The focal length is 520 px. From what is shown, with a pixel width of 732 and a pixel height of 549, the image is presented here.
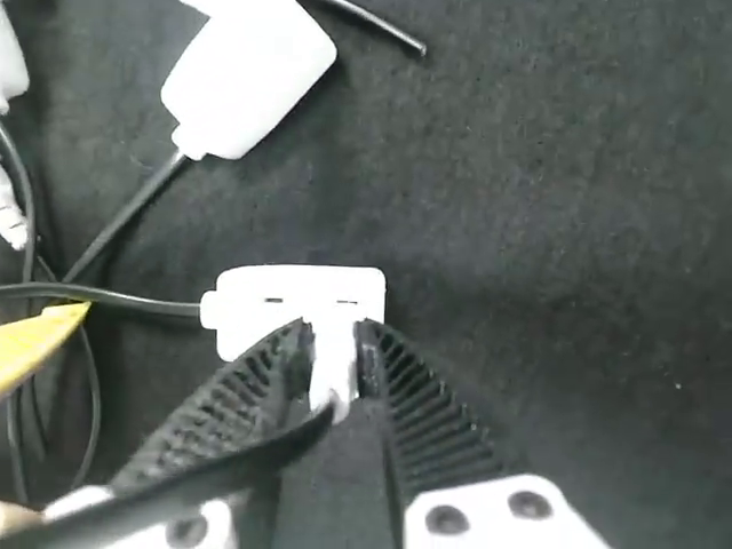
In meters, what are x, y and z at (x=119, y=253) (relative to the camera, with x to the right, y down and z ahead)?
(-0.084, -0.005, 0.182)

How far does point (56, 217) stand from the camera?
186 millimetres

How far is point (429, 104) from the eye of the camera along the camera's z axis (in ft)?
0.520

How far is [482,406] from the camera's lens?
99 millimetres

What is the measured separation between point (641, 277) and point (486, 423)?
0.270 feet

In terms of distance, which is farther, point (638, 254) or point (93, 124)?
point (93, 124)

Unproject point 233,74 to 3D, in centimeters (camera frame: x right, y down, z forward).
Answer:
(-3.6, -5.5, 15.0)

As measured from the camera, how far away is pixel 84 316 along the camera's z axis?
0.180 m

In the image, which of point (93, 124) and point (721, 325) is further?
point (93, 124)

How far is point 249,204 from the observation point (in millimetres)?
171

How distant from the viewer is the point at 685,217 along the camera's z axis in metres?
0.145

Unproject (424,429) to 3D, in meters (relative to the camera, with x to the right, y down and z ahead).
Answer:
(0.012, 0.030, 0.095)

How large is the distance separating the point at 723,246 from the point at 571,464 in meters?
0.075

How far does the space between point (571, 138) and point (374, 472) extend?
118 mm

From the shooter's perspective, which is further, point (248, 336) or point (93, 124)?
point (93, 124)

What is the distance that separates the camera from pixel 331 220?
0.166 meters

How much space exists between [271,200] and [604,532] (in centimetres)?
14.3

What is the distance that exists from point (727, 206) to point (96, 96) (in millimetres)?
200

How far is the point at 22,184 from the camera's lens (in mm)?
187

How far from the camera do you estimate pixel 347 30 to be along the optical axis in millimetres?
162
